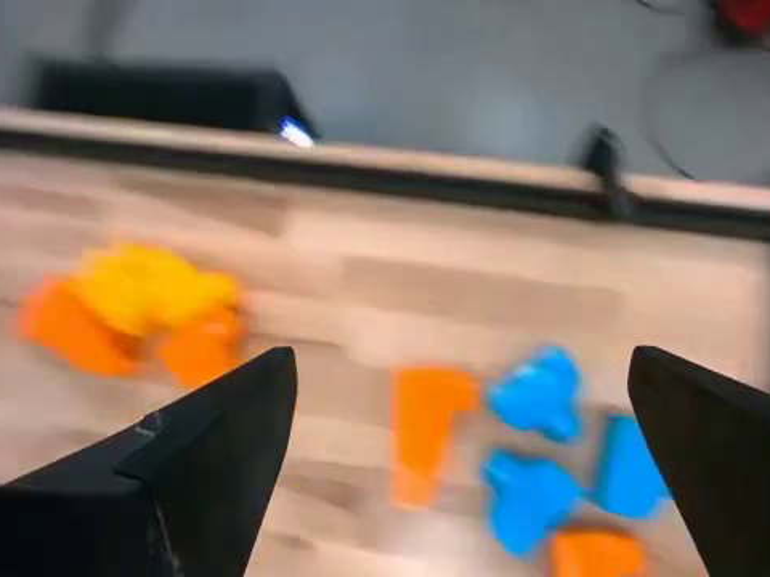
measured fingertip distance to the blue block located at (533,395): 26.8 centimetres
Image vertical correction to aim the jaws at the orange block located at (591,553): down
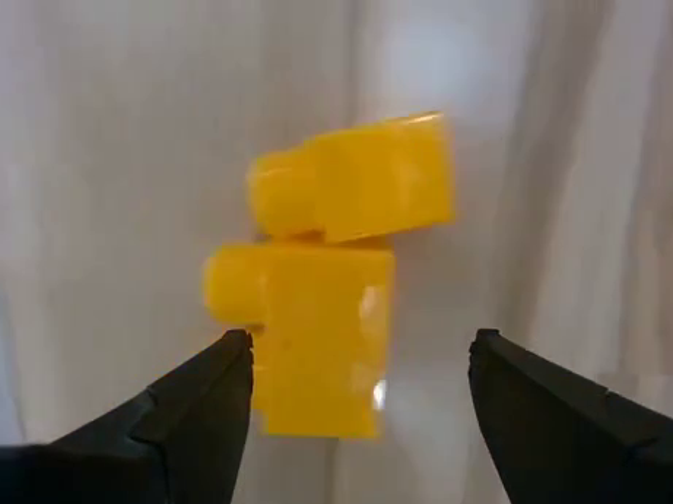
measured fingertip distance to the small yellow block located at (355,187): 4.8 centimetres
